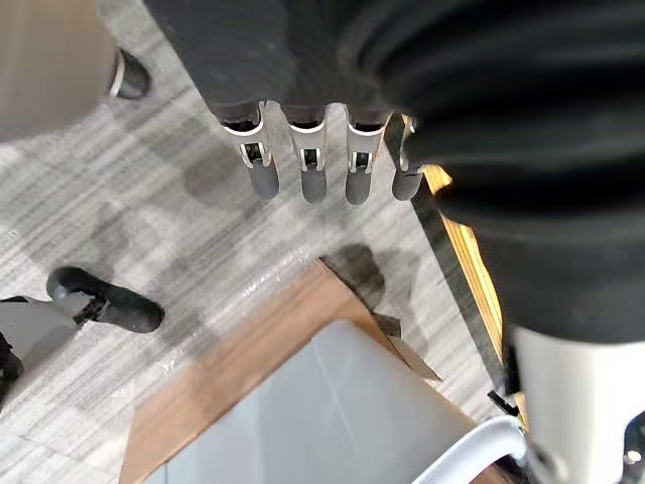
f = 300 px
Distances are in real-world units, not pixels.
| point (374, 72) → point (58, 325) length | 18 inches |
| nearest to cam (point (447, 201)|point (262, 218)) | point (447, 201) |
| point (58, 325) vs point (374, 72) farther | point (58, 325) |
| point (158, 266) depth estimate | 22 inches |
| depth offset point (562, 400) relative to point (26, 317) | -10 inches |
